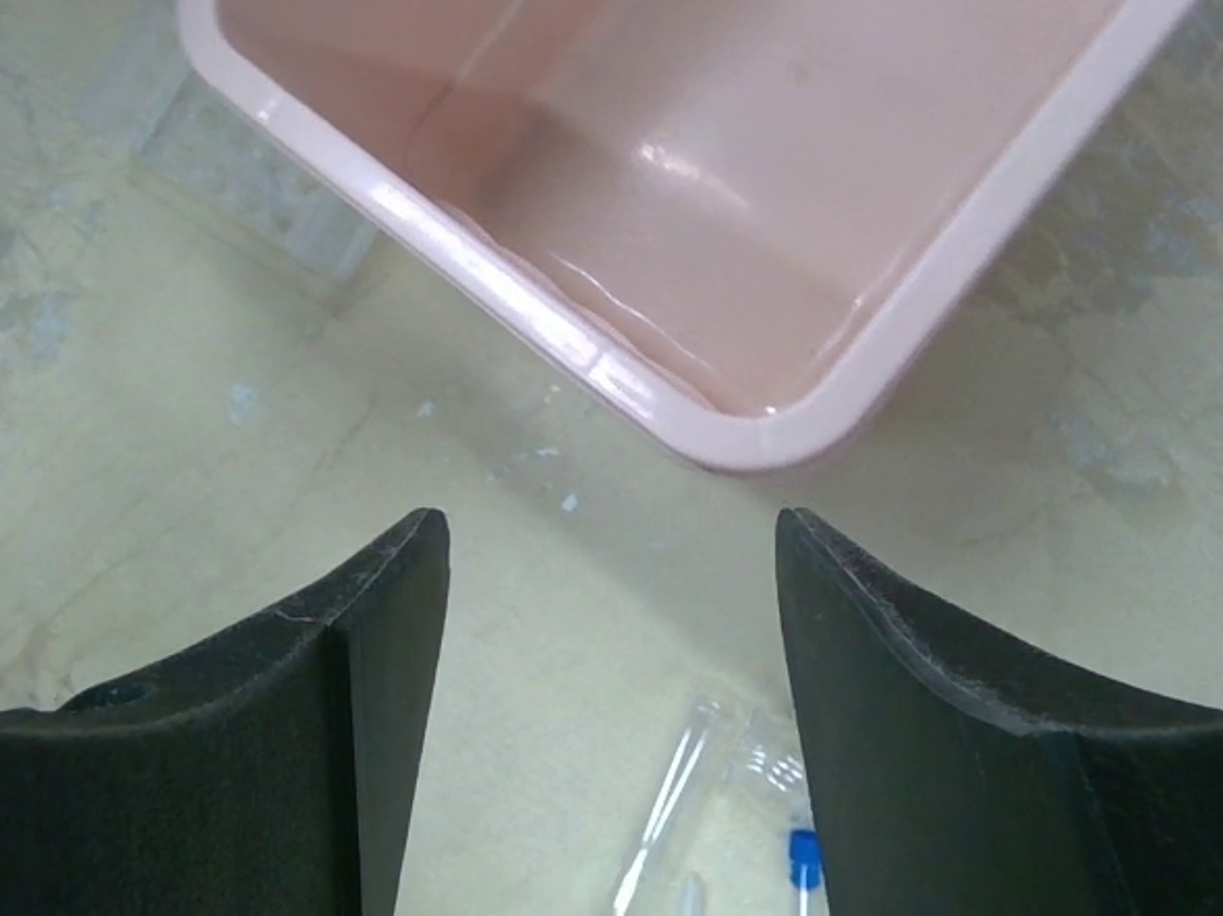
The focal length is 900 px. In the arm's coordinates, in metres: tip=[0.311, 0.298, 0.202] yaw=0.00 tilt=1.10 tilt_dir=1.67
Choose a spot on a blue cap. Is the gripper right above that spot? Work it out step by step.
Blue cap: at (794, 854)
Where the gripper would land: (720, 571)
Error right in the picture ≈ 0.024 m
Error up in the picture ≈ -0.097 m
Picture right, in the arm's axes = (cos(yaw), sin(yaw)) = (cos(0.00), sin(0.00)) = (1.000, 0.000)
Picture up, in the arm's axes = (-sin(yaw), cos(yaw)) = (0.000, 1.000)
Move = error right × picture right + error up × picture up = 0.024 × (1.000, 0.000) + (-0.097) × (0.000, 1.000) = (0.024, -0.097) m
New position = tip + move = (0.311, 0.298) + (0.024, -0.097) = (0.335, 0.201) m
Length of the move = √(0.024² + (-0.097)²) = 0.100 m
Lined up (within 0.02 m)? 0.100 ≥ 0.02, so no
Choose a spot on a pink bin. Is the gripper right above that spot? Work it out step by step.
Pink bin: at (709, 133)
Where the gripper would land: (720, 571)
Error right in the picture ≈ 0.001 m
Error up in the picture ≈ 0.168 m
Picture right, in the arm's axes = (cos(yaw), sin(yaw)) = (cos(0.00), sin(0.00)) = (1.000, 0.000)
Picture up, in the arm's axes = (-sin(yaw), cos(yaw)) = (0.000, 1.000)
Move = error right × picture right + error up × picture up = 0.001 × (1.000, 0.000) + 0.168 × (0.000, 1.000) = (0.001, 0.168) m
New position = tip + move = (0.311, 0.298) + (0.001, 0.168) = (0.312, 0.466) m
Length of the move = √(0.001² + 0.168²) = 0.168 m
Lined up (within 0.02 m)? 0.168 ≥ 0.02, so no
